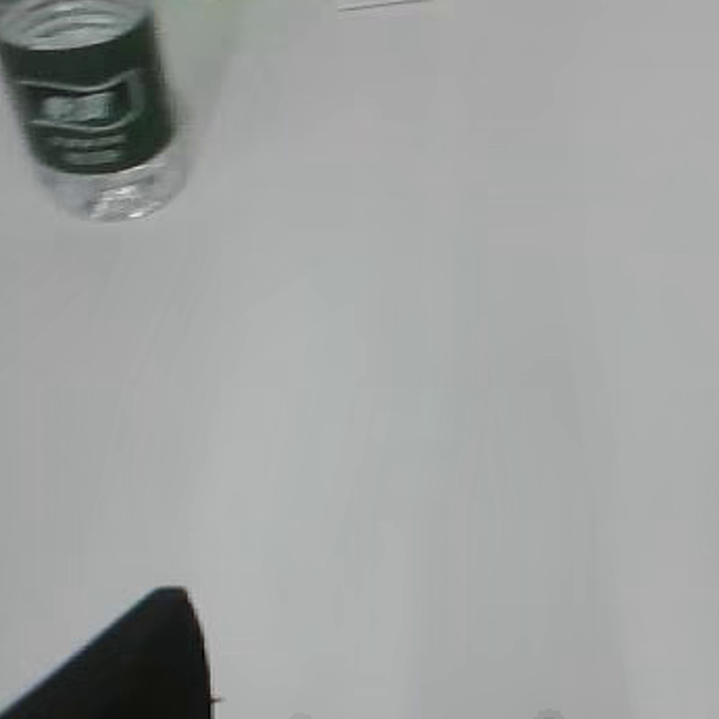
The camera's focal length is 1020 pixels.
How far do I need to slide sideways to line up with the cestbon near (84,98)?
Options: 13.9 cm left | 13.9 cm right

13.9 cm left

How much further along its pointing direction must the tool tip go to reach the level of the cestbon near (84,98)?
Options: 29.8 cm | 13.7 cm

29.8 cm

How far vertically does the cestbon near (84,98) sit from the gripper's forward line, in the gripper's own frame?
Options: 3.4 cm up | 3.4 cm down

3.4 cm up

